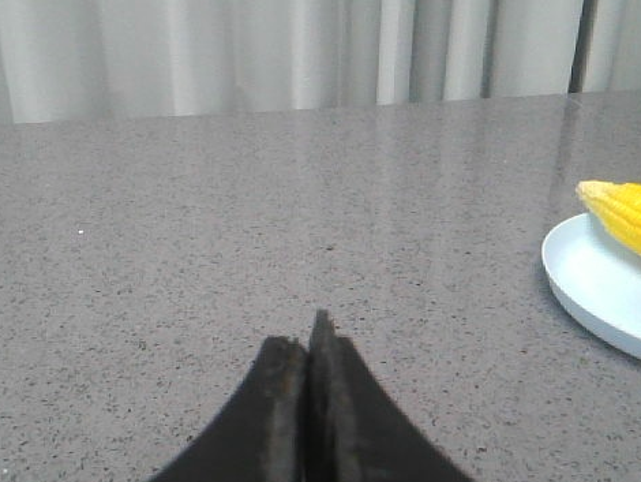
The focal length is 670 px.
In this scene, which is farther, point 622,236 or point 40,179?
point 40,179

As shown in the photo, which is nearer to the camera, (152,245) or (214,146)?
(152,245)

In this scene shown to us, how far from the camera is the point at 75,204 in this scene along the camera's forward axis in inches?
21.57

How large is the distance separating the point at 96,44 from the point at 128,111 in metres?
0.080

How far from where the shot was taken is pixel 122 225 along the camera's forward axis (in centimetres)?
51.3

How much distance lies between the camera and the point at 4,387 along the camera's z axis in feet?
1.146

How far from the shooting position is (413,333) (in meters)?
0.390

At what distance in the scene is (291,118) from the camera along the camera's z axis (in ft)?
2.477

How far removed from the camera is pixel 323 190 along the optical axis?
0.572 m

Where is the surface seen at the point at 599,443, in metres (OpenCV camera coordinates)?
(0.129, 0.093, 0.315)

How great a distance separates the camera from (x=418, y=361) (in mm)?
367

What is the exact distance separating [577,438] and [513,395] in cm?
3.7

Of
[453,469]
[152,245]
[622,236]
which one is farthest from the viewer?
[152,245]

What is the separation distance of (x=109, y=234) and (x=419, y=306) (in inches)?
9.47

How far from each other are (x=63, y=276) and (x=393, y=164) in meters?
0.314

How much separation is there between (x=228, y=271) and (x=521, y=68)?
537 millimetres

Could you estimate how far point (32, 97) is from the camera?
718 mm

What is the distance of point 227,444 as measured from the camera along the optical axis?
8.2cm

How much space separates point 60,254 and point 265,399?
418 millimetres

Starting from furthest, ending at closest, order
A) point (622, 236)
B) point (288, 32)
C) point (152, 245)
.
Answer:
point (288, 32), point (152, 245), point (622, 236)

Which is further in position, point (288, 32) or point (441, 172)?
point (288, 32)

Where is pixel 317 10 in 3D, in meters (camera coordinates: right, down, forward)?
(-0.004, -0.254, 0.735)

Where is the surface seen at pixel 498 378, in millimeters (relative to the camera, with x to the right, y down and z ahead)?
(93, 72, 355)
